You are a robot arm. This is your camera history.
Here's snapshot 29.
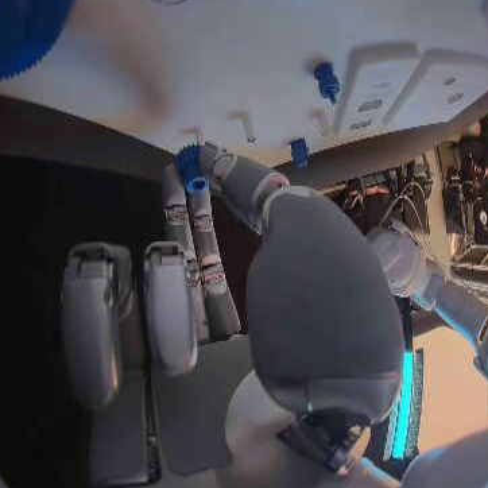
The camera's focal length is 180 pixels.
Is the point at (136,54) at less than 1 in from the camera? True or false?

False

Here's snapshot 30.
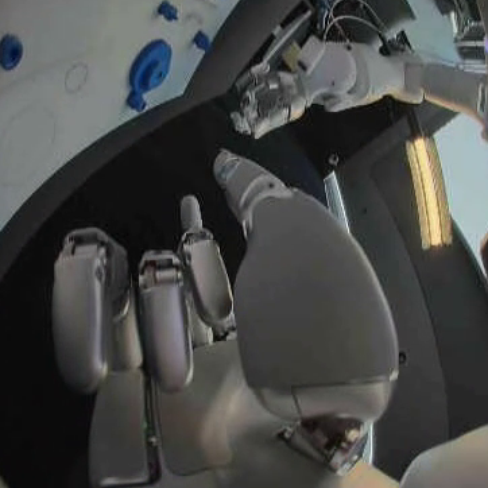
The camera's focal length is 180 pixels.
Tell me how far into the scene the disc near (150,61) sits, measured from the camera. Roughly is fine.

That's 6 in.

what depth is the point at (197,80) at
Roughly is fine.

Maybe 13 in.

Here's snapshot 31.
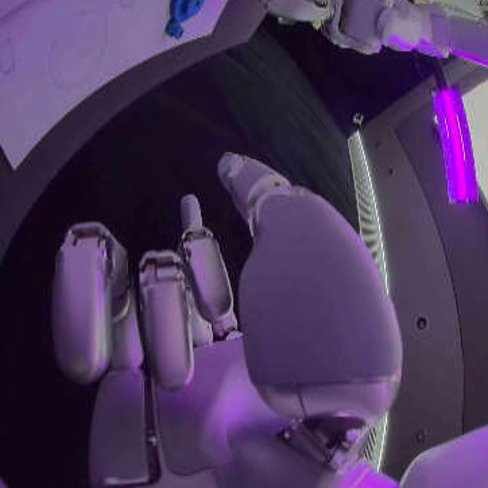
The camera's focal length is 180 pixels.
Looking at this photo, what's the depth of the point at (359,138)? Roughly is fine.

Roughly 91 in.

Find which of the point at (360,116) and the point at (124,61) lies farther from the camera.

The farther one is the point at (360,116).

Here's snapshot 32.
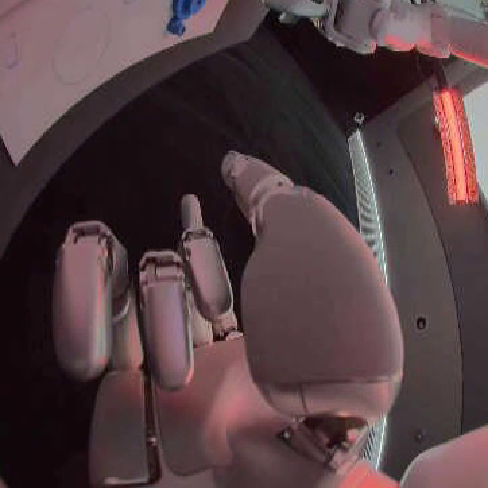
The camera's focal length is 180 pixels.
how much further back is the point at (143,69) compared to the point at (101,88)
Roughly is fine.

Around 2 in, I think.

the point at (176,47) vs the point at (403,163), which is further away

Farther: the point at (403,163)

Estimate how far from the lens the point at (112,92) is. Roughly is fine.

Estimated at 7 in.

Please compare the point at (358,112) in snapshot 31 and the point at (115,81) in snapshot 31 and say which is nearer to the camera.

That's the point at (115,81) in snapshot 31.

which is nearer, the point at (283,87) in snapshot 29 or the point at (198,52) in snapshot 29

The point at (198,52) in snapshot 29, I think.

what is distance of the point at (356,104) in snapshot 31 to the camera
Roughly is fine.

It's 87 in away.

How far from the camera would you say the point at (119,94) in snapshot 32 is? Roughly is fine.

It's 8 in away.

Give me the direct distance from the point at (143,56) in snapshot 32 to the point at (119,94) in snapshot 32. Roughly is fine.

Just about 2 in.

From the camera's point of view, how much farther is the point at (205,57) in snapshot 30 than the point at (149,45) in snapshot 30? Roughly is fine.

The point at (205,57) in snapshot 30 is 5 in farther back.

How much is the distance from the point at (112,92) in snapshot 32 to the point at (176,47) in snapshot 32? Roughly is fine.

Just about 6 in.

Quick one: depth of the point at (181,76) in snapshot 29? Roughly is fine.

The point at (181,76) in snapshot 29 sits about 3 in away.

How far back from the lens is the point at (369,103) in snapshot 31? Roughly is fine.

It's 83 in away.

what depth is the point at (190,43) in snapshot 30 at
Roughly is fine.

Maybe 8 in.

